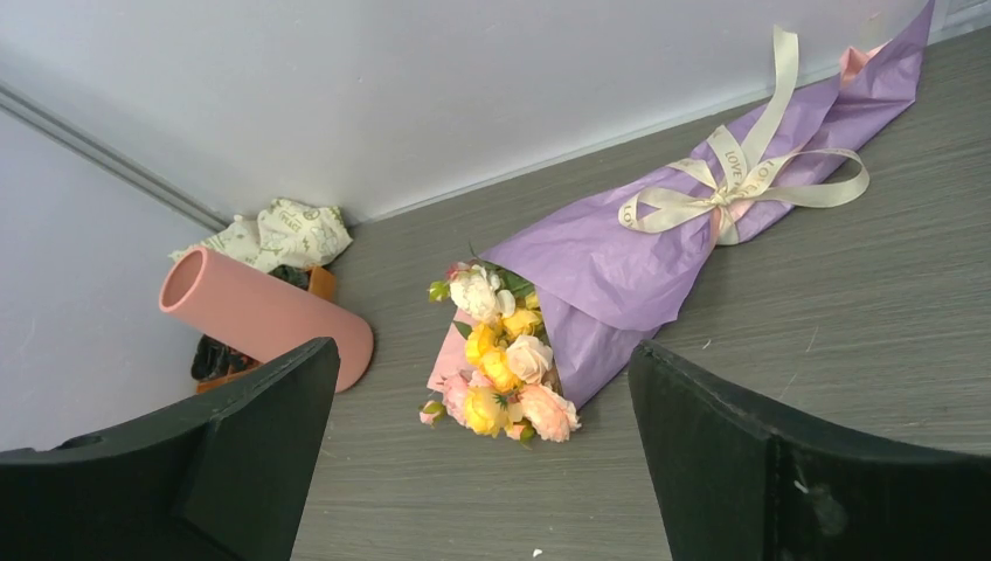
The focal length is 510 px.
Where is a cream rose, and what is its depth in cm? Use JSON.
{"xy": [527, 353], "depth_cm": 48.2}
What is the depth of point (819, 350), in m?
0.457
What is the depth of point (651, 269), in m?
0.505
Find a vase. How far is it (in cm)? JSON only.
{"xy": [263, 316], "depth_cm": 61.8}
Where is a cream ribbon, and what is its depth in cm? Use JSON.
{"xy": [748, 174], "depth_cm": 50.3}
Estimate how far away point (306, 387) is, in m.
0.124
